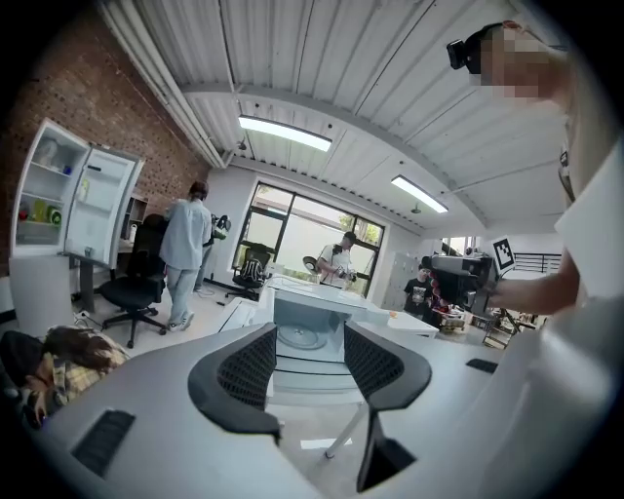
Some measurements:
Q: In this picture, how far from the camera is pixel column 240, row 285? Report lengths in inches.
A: 92.8
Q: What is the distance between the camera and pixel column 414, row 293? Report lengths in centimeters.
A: 220.5
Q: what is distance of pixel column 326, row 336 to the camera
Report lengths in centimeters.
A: 60.6
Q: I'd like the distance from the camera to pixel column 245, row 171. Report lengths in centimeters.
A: 306.0
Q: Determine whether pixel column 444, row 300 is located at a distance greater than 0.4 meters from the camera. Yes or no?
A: No
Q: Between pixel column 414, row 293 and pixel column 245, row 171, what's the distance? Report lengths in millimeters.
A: 4364
